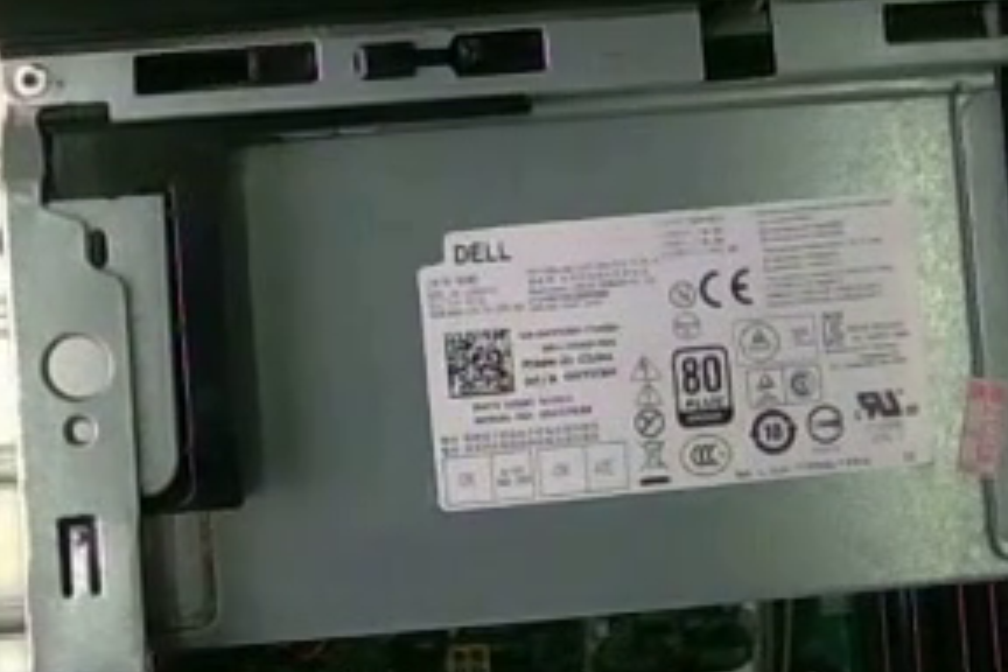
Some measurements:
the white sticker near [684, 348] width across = 1.7 inches
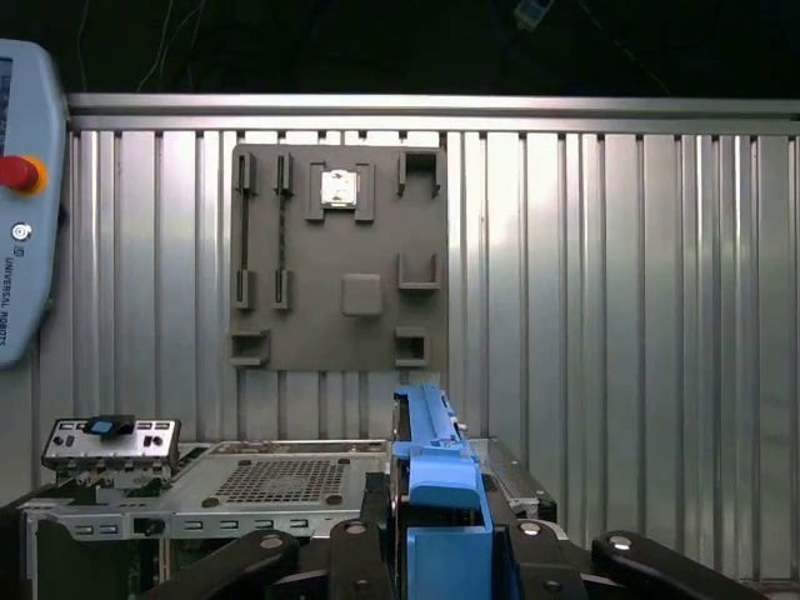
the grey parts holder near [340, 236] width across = 7.9 inches
